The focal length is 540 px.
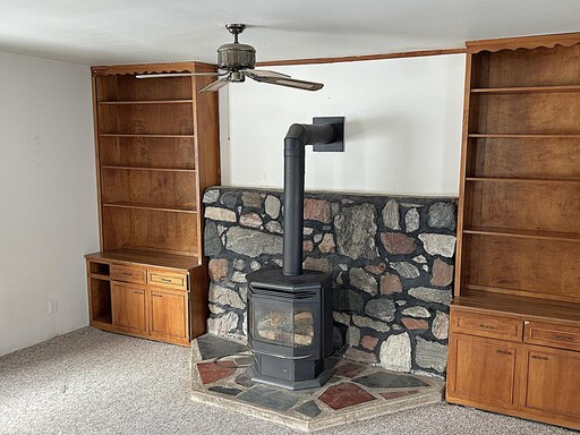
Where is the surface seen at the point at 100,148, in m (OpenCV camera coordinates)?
(-1.87, -0.68, 5.42)

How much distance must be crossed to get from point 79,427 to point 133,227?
8.01 feet

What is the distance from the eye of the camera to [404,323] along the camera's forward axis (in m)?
4.13

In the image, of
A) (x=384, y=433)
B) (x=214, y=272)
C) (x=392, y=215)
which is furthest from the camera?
(x=214, y=272)

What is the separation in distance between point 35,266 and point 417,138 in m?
3.50

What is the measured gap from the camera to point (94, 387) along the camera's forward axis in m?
4.13

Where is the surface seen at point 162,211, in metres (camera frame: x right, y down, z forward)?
(-1.25, -0.06, 5.37)

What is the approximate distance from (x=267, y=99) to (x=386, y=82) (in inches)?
43.5

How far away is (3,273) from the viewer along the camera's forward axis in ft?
15.2

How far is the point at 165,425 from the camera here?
11.7 feet

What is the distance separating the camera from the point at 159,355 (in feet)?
15.5

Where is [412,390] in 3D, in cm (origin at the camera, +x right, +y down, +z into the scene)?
(90, 126, 386)

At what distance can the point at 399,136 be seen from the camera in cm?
421

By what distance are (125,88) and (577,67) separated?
4.09m

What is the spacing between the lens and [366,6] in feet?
8.73

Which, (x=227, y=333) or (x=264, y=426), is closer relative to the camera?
(x=264, y=426)

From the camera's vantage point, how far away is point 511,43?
3.48 m

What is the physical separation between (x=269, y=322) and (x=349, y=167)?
144cm

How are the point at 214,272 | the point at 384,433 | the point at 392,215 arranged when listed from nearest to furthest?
1. the point at 384,433
2. the point at 392,215
3. the point at 214,272

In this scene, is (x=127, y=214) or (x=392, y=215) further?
(x=127, y=214)

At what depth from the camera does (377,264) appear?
13.7ft

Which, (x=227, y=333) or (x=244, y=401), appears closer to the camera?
(x=244, y=401)

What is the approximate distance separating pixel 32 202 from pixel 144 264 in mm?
1097
